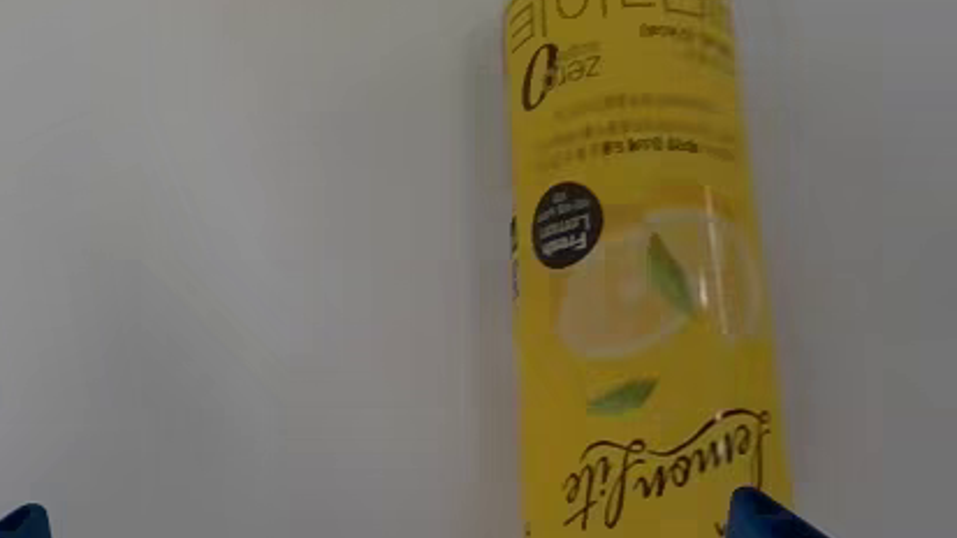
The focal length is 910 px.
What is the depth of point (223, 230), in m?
0.290
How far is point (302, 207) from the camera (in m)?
0.289
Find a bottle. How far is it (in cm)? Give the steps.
Pixel: (636, 304)
Edges: (517, 384), (774, 371)
Size in the image = sqrt((774 - 517)**2 + (384 - 371)**2) = 257 px
True size ~ 5.9 cm
Distance = focal length * true size / size in the image = 910 * 5.9 / 257 = 20.9 cm
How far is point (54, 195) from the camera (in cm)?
30.3
